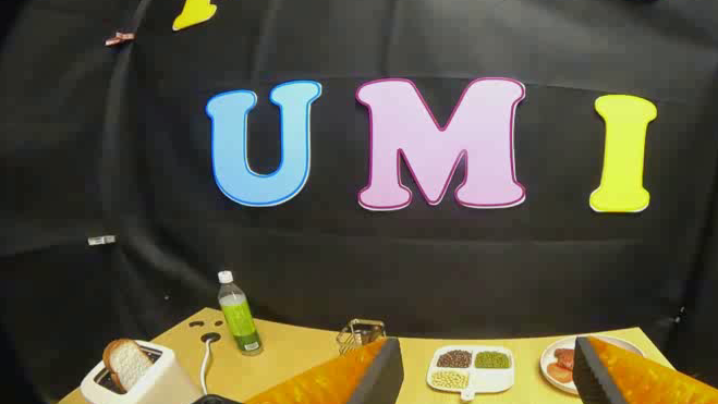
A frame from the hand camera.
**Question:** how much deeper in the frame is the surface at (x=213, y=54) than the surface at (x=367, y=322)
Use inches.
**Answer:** 8.6 inches

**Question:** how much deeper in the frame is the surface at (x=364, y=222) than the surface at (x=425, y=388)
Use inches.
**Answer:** 9.8 inches

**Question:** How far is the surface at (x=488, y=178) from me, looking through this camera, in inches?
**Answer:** 27.9 inches

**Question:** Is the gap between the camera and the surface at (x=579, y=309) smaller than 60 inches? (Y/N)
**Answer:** Y

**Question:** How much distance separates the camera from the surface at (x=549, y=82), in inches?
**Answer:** 25.6 inches

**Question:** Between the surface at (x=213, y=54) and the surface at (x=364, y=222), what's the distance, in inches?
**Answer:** 27.7 inches

